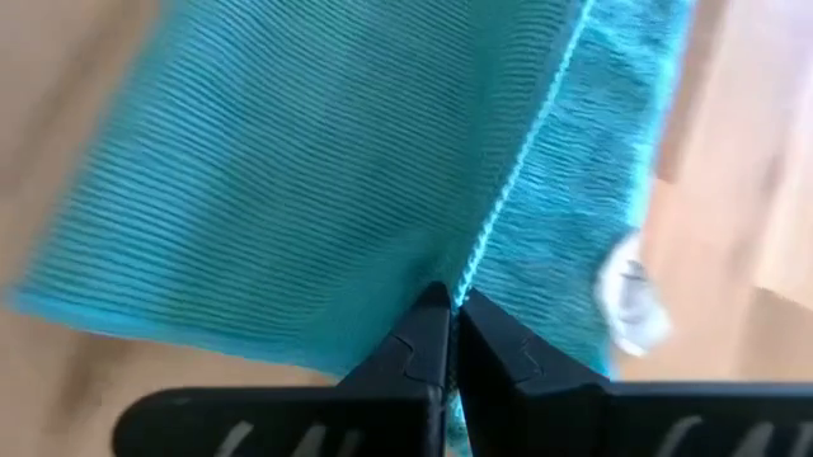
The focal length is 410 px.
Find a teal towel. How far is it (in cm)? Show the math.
Pixel: (353, 147)
Edges: (74, 187), (645, 187)
Apparent size = 645 − 74 = 571 px
Actual size ≈ 16.8 cm
Distance = focal length × actual size / apparent size = 410 × 16.8 / 571 = 12.1 cm
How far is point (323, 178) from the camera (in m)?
0.117
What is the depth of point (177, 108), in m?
0.108
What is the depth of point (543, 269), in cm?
12.6
